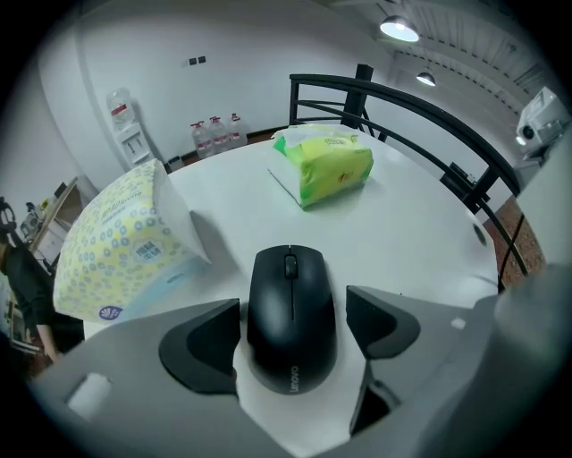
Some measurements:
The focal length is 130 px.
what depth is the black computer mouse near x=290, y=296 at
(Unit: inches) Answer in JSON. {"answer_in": 3.6}
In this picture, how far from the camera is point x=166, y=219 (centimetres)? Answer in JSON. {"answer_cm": 6.5}
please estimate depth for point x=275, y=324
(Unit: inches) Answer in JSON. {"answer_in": 3.2}
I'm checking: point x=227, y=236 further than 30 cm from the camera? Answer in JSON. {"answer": false}
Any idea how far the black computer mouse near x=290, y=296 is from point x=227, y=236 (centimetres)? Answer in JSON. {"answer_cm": 8.1}
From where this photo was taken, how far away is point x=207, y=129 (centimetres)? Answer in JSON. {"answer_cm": 147.4}
